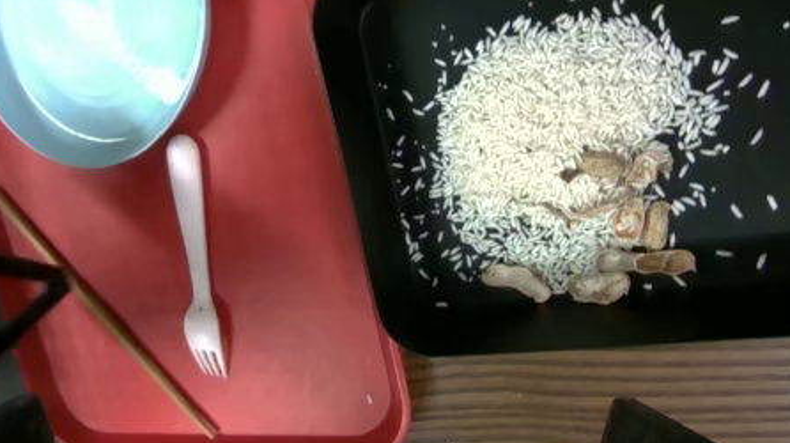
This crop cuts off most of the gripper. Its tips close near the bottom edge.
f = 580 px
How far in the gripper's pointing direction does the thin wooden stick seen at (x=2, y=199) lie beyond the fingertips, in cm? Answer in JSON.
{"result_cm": 30.4}

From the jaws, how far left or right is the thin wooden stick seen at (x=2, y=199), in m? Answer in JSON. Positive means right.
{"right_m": -0.234}

